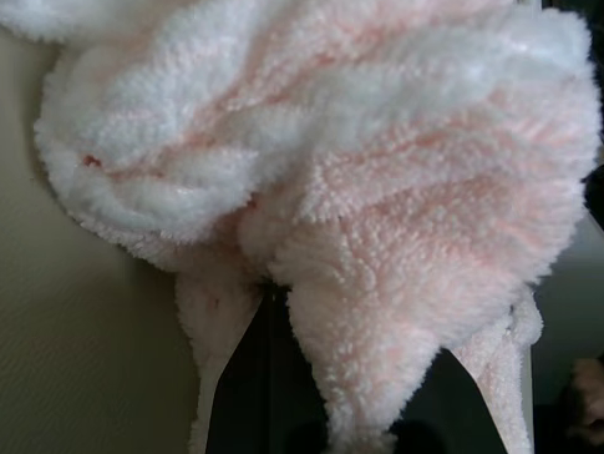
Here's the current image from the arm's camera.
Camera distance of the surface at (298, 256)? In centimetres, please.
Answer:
6.5 centimetres
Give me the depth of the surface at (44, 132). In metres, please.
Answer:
0.074 metres
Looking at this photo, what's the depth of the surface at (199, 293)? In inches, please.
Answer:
3.6 inches
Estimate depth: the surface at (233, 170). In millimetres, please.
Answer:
66 millimetres
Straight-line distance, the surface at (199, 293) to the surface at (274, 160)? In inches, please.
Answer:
1.5 inches
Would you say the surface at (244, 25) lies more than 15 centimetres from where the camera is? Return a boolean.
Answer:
false
